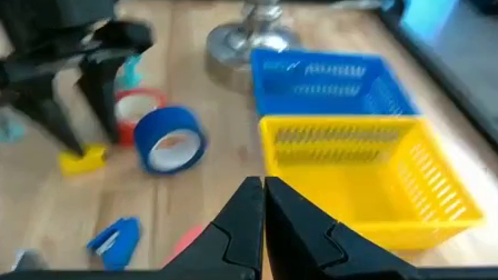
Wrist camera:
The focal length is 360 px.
Question: If a marble started at the blue tape roll at (169, 138) and rolled straight toward the left edge of the photo, would it cross the photo's centre line?
Answer: no

Question: To remove the part of the yellow tray at (365, 163) from the shot by discarding one half, left or right, which half goes?
Answer: right

Question: Is the statement 'the blue tape roll at (169, 138) is to the right of the gripper, as the camera sees it' true or false?
Answer: false

